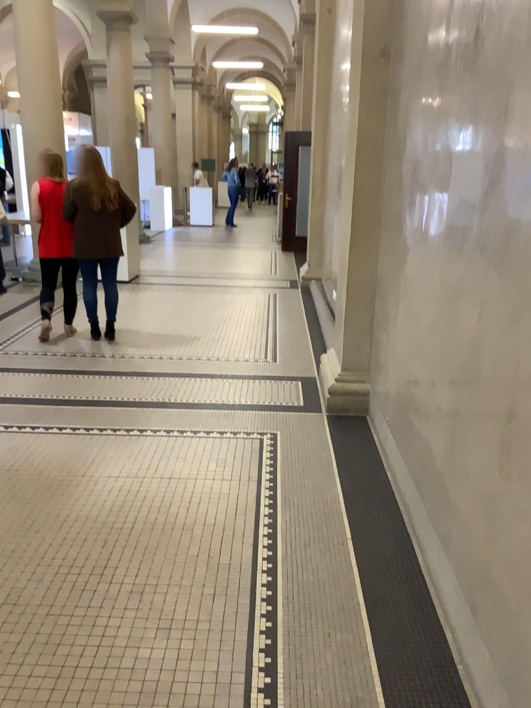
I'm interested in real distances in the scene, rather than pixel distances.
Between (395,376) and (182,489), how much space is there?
3.98ft

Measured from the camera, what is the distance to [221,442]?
3.37 metres

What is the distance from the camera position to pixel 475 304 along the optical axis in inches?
74.7

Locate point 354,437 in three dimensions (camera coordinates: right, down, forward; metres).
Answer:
(0.52, 0.51, 3.53)

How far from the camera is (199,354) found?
4.87 metres

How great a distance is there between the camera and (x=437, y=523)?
7.29 ft

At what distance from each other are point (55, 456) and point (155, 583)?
1236mm

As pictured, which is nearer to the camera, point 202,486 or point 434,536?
point 434,536

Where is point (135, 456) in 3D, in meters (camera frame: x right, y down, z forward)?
(-0.71, 0.56, 3.18)

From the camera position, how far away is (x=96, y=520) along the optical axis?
259cm

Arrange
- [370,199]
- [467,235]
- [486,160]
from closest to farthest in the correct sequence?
[486,160]
[467,235]
[370,199]

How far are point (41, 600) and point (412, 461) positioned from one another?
1608 mm

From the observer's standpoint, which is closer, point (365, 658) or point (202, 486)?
point (365, 658)

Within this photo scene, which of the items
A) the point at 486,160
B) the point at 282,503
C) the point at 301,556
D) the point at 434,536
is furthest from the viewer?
the point at 282,503

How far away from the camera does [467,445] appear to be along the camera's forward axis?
1.93 metres

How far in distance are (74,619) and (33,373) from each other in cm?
269

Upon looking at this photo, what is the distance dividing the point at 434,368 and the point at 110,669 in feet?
5.14

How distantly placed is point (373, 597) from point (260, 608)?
0.42 metres

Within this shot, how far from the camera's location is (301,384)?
4.25m

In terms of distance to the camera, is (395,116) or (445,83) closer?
(445,83)

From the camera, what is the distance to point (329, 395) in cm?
408

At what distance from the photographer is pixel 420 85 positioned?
268 cm

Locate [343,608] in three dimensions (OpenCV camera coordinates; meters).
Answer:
(0.28, 0.93, 2.13)
